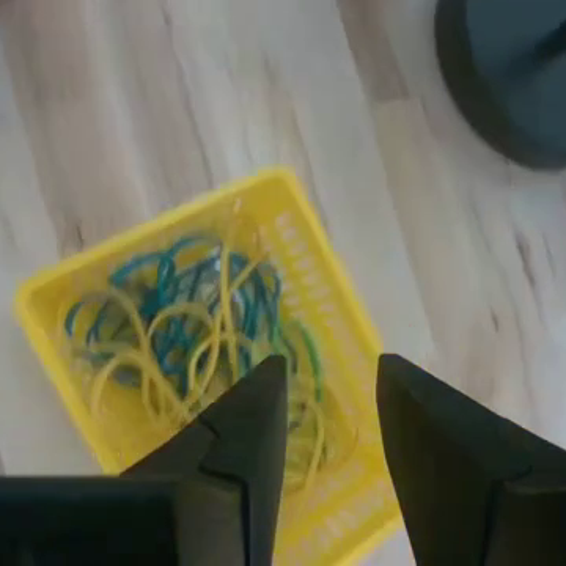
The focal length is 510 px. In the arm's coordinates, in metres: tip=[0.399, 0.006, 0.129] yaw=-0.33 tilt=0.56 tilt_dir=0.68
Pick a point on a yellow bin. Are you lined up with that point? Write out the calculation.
Yellow bin: at (321, 340)
Spot straight below the gripper: (221, 356)
Gap right in the image ≈ 0.047 m
Gap up in the image ≈ 0.008 m
Image right, in the arm's axes = (cos(yaw), sin(yaw)) = (cos(-0.33), sin(-0.33)) = (0.946, -0.324)
Image up, in the arm's axes = (-sin(yaw), cos(yaw)) = (0.324, 0.946)
Move = gap right × image right + gap up × image up = 0.047 × (0.946, -0.324) + 0.008 × (0.324, 0.946) = (0.047, -0.008) m
Target = tip + move = (0.399, 0.006) + (0.047, -0.008) = (0.446, -0.002) m
Distance to move = √(0.047² + (-0.008)²) = 0.048 m
Lined up (within 0.02 m)? 0.048 ≥ 0.02, so no
